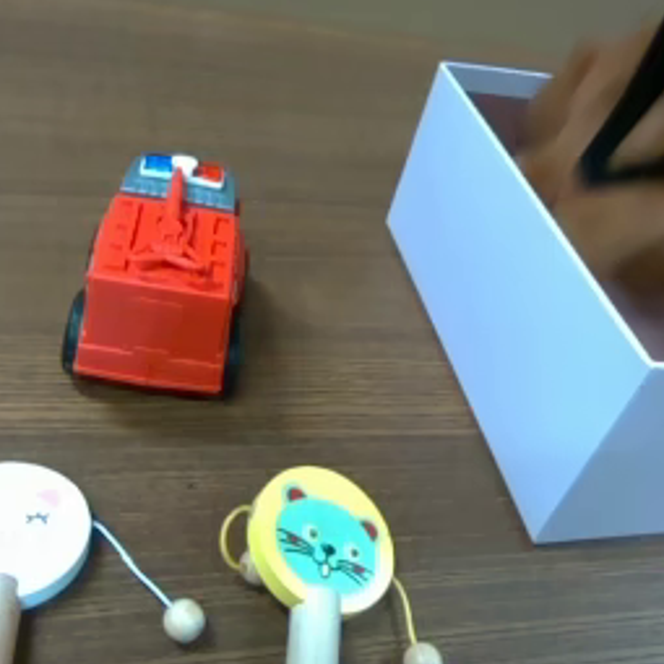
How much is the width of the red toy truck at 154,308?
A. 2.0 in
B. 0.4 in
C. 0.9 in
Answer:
A. 2.0 in
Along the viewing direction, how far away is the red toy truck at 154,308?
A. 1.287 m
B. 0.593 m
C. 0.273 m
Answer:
C. 0.273 m
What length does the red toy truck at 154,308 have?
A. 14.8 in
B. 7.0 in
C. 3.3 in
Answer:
C. 3.3 in
